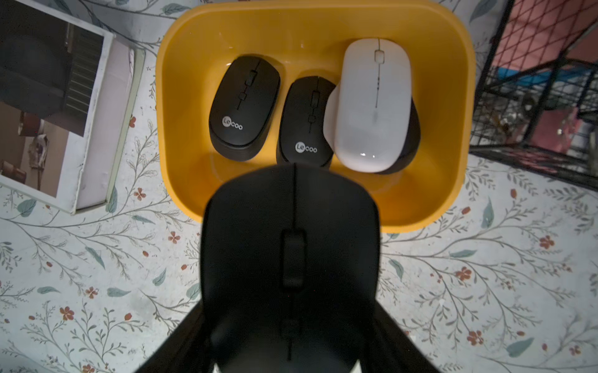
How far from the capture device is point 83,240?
259 mm

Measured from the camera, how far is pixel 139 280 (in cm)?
26.1

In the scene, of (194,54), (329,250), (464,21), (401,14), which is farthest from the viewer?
(464,21)

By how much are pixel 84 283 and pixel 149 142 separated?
19.3 cm

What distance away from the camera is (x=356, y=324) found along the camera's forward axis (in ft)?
0.21

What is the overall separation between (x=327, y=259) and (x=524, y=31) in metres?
0.29

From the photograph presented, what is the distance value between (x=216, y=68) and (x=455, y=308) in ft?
1.19

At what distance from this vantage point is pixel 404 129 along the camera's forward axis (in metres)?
0.17

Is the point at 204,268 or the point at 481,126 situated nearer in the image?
the point at 204,268

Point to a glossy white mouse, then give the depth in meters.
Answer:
[372,106], 0.168 meters

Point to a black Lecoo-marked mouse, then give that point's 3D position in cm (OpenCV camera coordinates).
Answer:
[244, 109], at (-4.3, -6.5, 19.9)

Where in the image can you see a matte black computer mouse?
(290, 246)

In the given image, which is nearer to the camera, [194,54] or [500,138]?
[194,54]

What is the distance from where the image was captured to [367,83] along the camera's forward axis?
0.562 feet

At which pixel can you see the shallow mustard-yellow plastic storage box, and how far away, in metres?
(424,207), 0.187 metres

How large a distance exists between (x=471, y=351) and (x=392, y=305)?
107 mm

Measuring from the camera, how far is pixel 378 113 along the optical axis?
0.17 meters

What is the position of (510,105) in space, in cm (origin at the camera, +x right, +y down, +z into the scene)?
(22.0, -7.2, 20.8)

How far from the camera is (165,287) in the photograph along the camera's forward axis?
0.26 meters

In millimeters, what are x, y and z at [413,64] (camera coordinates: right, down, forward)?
(115, -102, 194)

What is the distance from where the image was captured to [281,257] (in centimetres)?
6.1
